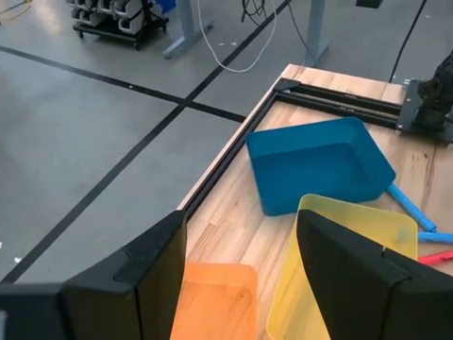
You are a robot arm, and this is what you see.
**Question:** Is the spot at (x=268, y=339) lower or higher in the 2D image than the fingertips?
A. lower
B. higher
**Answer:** A. lower

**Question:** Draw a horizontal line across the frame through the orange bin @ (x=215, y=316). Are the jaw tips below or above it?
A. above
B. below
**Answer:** A. above

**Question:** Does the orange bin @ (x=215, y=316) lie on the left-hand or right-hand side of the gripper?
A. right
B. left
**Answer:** B. left

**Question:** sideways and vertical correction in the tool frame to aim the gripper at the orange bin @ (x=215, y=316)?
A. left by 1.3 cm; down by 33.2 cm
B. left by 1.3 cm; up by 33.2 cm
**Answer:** A. left by 1.3 cm; down by 33.2 cm

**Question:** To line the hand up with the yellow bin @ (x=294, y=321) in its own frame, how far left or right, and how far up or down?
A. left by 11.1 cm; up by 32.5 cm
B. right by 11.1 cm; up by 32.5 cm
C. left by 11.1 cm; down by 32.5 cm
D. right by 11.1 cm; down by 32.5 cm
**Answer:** D. right by 11.1 cm; down by 32.5 cm

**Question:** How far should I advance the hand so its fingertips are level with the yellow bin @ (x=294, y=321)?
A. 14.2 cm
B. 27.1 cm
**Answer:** B. 27.1 cm

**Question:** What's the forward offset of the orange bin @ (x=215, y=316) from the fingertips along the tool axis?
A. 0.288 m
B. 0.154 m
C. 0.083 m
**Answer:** A. 0.288 m

